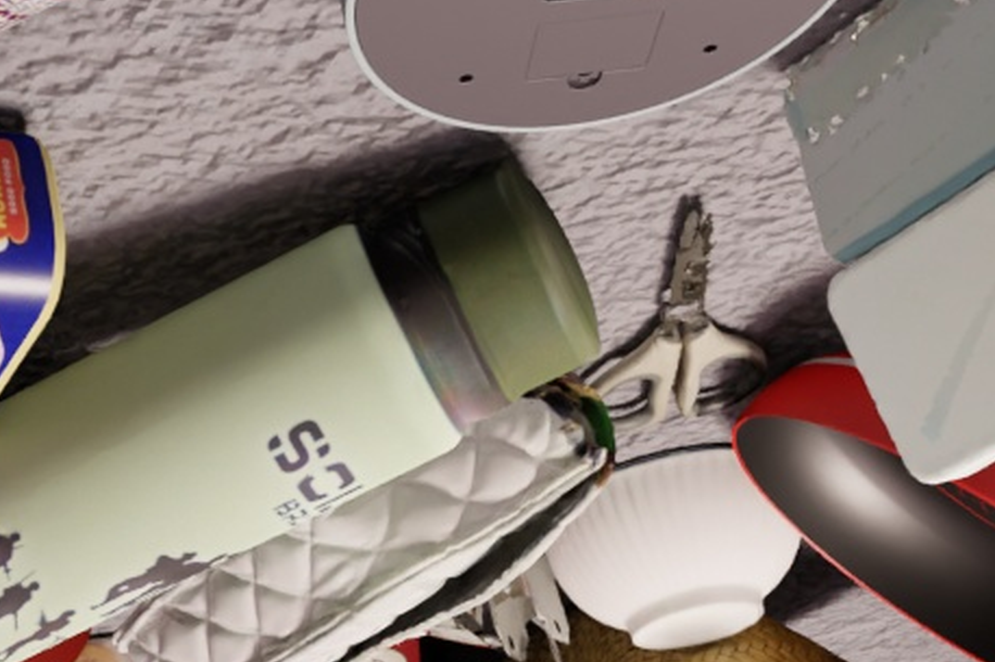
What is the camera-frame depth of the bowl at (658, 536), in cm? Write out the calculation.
Opposite edges: (734, 451), (594, 620)
Physical size across the line of sight ≈ 9.8 cm
Size in the image = √((734 - 594)² + (620 - 451)²) = 219 px
Focal length ≈ 1990 px
Depth = focal length × physical size / size in the image = 1990 × 9.8 / 219 = 89.1 cm
